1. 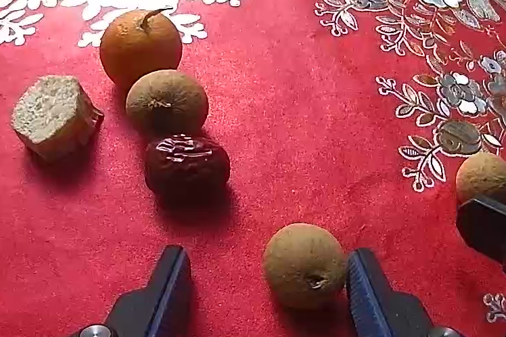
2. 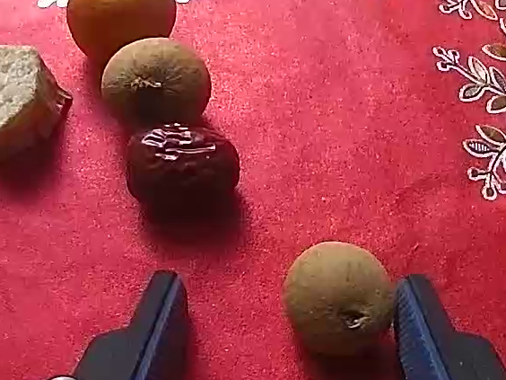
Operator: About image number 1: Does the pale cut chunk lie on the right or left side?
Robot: left
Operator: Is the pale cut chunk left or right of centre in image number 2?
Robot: left
